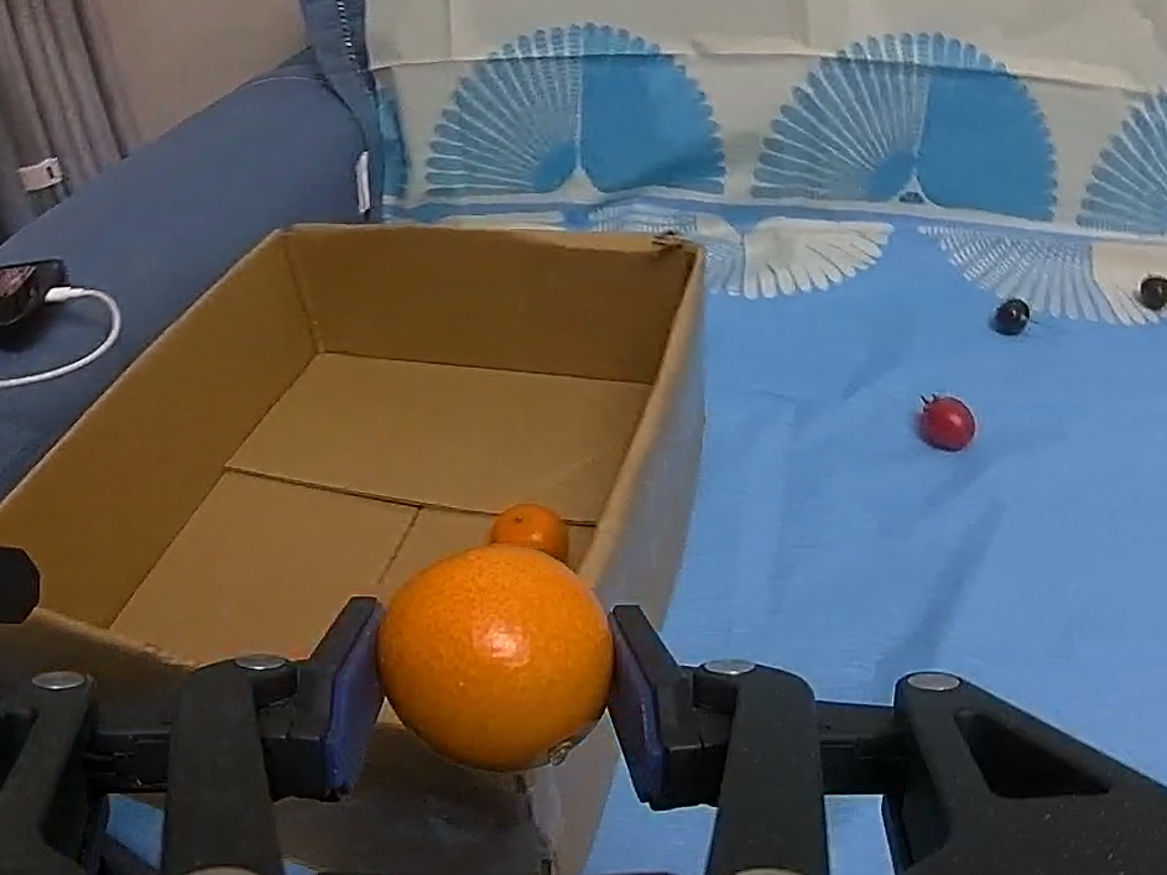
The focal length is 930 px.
**Question:** Pushing the cardboard box at (337, 418) from its right side in the image, would it travel toward the middle or the edge of the photo?
**Answer:** the edge

**Question:** Is the strip of image to the left of the cardboard box at (337, 418) wider than the strip to its right?
**Answer:** no

